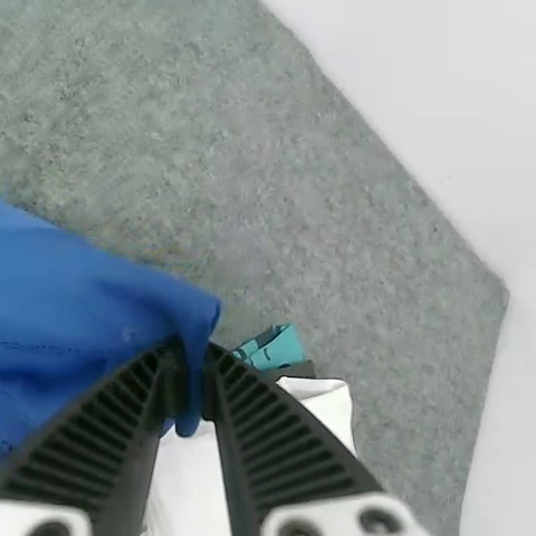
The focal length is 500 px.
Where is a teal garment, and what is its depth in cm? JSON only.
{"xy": [276, 348], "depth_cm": 38.1}
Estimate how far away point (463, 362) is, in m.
0.546
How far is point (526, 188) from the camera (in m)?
0.478
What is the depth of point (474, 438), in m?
0.537
